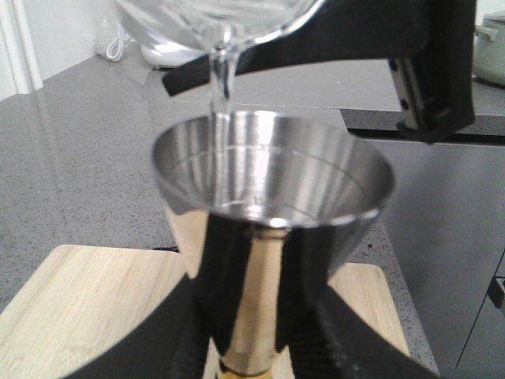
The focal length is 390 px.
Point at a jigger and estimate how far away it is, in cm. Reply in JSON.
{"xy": [272, 195], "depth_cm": 11.5}
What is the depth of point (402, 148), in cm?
76.5
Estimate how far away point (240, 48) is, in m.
0.10
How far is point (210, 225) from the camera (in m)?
0.06
